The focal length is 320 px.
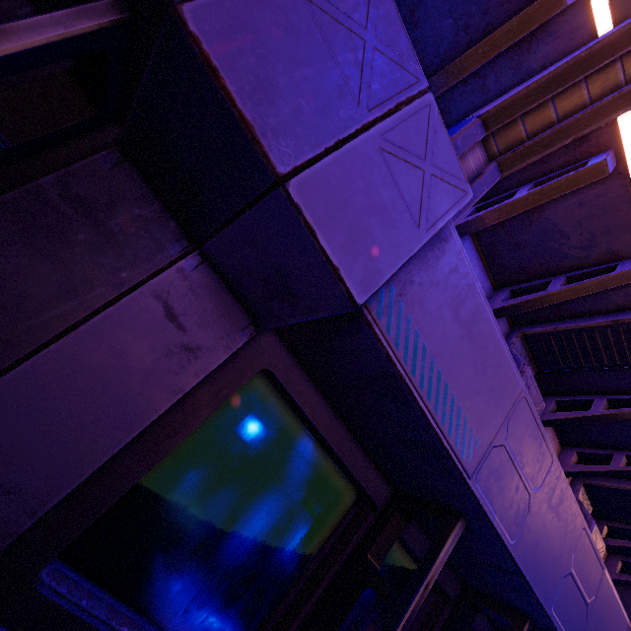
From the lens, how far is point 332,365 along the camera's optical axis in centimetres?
148

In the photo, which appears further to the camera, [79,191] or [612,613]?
[612,613]

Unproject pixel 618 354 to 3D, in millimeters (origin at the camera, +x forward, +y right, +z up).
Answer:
(2148, 2065, -265)

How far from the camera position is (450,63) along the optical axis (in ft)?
5.75

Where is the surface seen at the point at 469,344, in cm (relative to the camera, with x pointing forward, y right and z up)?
(150, 73, -14)

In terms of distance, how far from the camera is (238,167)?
0.89 m

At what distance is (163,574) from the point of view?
1.48 m

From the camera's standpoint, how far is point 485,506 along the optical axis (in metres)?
1.57

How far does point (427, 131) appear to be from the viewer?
3.73ft

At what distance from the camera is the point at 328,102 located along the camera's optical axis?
0.92 m

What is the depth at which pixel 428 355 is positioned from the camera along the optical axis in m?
1.35

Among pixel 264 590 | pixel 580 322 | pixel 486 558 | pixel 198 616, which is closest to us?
pixel 198 616

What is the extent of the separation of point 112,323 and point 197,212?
0.50m

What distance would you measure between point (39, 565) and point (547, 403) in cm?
332

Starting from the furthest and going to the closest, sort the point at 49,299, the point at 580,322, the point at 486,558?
the point at 580,322
the point at 486,558
the point at 49,299

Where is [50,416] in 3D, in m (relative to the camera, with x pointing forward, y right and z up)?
(1.04, -0.87, -0.33)

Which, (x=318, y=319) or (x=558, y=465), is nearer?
(x=318, y=319)

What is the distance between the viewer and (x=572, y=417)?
8.11ft

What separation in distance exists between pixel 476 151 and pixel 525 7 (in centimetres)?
68

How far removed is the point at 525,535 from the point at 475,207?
6.48 feet

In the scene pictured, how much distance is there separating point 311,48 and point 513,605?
3225 mm

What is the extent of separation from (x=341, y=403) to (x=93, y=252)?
49.9 inches

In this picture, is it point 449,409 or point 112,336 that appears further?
point 449,409
